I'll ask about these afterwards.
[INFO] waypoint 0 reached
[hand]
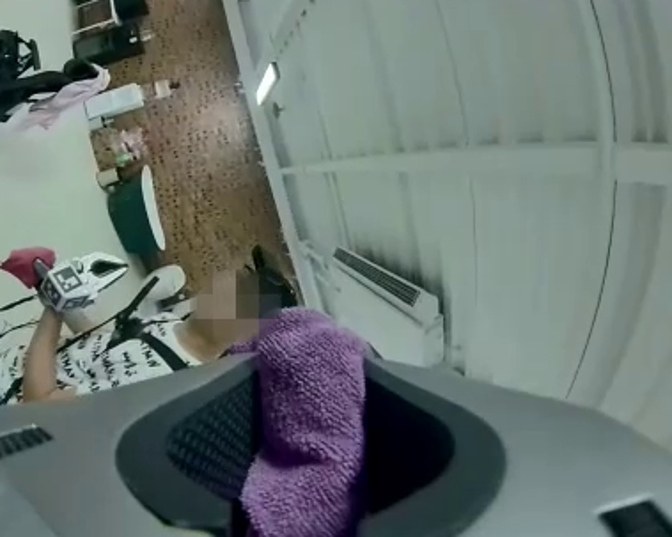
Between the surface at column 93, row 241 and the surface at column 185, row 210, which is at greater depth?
The surface at column 185, row 210.
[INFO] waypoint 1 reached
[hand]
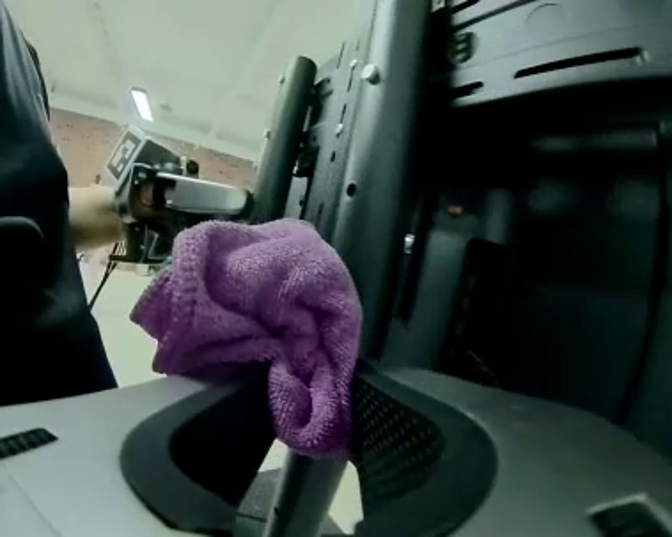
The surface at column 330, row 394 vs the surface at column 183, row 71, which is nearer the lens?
The surface at column 330, row 394.
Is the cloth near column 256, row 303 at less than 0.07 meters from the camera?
No.
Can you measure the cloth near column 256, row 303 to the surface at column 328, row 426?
0.05 meters.
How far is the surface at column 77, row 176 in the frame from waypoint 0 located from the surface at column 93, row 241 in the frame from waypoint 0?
0.84 meters.
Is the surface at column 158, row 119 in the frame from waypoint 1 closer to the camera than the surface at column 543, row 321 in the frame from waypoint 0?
No.
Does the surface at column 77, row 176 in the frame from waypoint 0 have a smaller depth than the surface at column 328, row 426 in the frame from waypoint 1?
No.
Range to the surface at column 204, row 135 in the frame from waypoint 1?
4.31 meters.
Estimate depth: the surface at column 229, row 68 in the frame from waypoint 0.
3.38 meters.
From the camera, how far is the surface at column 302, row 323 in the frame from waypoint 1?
0.10 meters.
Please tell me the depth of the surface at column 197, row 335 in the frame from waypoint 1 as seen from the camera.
0.09 meters.
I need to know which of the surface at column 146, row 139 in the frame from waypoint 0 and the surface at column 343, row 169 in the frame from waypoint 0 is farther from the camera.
The surface at column 146, row 139 in the frame from waypoint 0.
